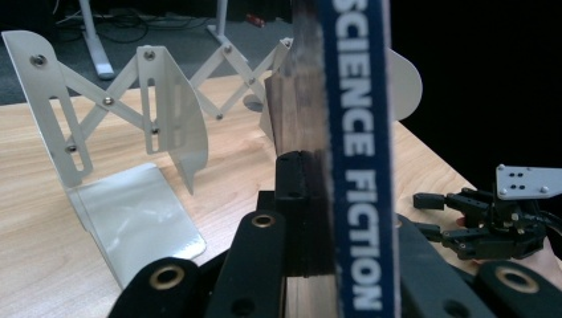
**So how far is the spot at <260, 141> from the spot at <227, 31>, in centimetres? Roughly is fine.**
190 cm

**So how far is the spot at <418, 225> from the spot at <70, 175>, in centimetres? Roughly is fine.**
39 cm

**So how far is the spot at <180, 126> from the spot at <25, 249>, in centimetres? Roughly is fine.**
18 cm

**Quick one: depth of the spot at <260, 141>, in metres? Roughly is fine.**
0.43 m

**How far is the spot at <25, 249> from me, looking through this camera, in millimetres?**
256 mm

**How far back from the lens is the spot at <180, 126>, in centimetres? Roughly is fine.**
27 cm

